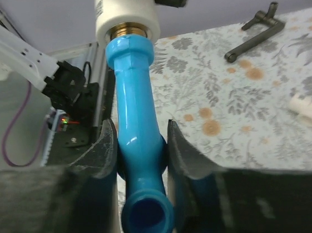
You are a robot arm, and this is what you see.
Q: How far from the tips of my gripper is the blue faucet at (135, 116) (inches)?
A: ~1.8 inches
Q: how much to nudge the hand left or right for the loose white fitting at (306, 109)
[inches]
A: right: 11.6 inches
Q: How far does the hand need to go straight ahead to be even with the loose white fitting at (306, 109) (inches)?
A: ~6.1 inches
